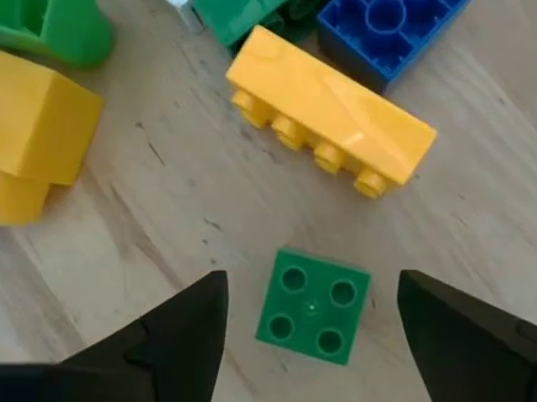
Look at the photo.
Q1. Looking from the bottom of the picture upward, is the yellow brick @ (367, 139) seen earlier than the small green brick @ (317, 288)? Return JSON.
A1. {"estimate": "no"}

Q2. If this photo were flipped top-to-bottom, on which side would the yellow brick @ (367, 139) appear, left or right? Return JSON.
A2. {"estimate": "right"}

